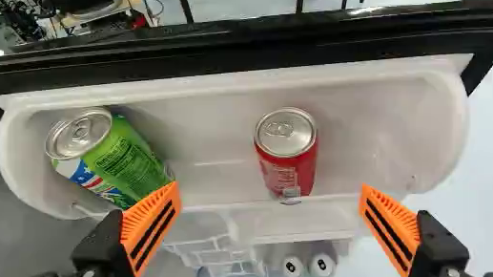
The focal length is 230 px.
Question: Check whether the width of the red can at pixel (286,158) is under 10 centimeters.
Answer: yes

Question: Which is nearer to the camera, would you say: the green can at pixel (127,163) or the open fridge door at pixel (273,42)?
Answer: The open fridge door is closest.

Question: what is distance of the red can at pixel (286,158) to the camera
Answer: Close to 18.2 centimeters.

